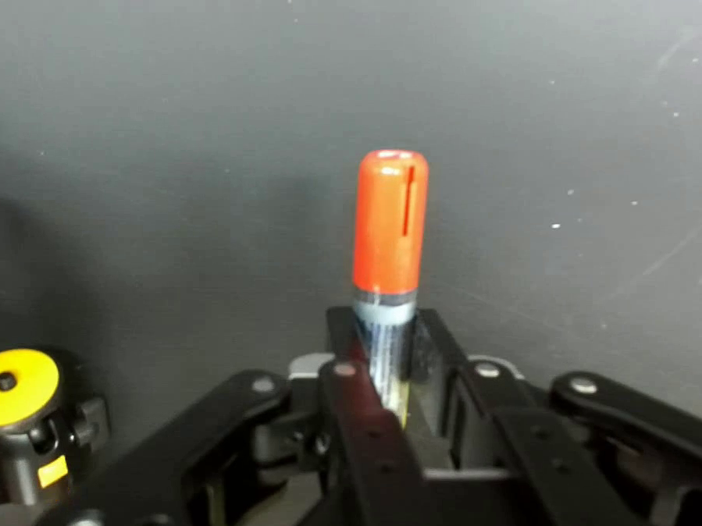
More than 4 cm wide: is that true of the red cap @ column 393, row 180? nope
